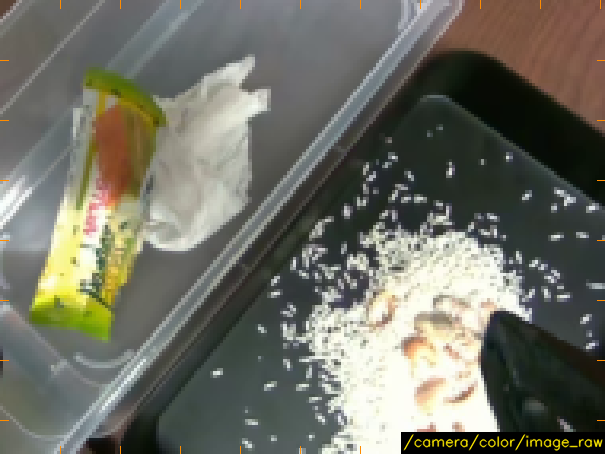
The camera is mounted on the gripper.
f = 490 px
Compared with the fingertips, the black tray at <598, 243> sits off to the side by 194 mm right.
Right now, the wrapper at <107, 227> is 157 mm from the gripper tips.
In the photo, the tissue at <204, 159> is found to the left of the gripper.
